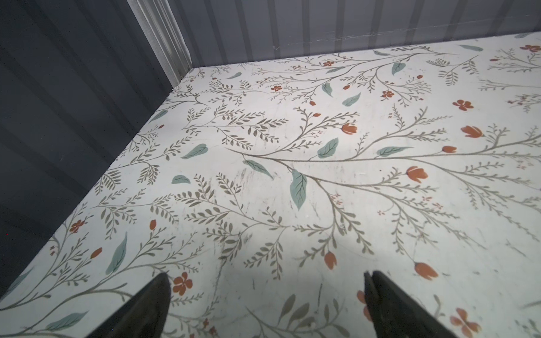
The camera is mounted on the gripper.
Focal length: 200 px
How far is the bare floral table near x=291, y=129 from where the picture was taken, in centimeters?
approximately 23.1cm
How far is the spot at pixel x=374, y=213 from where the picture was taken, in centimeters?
approximately 15.5cm
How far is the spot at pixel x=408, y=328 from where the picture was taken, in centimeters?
approximately 6.8cm
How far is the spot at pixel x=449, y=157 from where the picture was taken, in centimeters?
approximately 17.4cm
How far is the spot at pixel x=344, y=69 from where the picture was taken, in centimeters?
approximately 29.0cm
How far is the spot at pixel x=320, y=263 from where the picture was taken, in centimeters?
approximately 13.9cm
